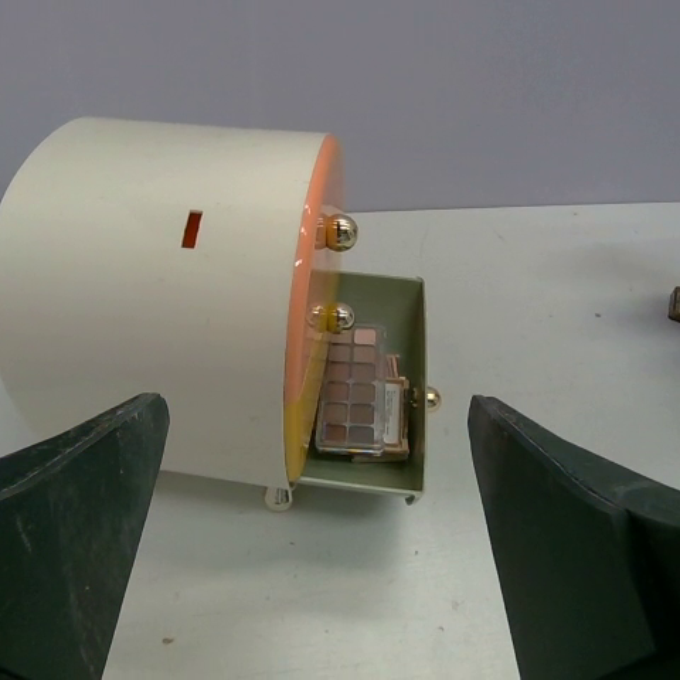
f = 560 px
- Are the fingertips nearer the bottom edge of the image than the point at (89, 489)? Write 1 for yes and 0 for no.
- 0
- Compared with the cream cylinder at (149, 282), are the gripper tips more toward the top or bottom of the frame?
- bottom
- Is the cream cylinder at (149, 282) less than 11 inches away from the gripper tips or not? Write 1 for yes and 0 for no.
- 1
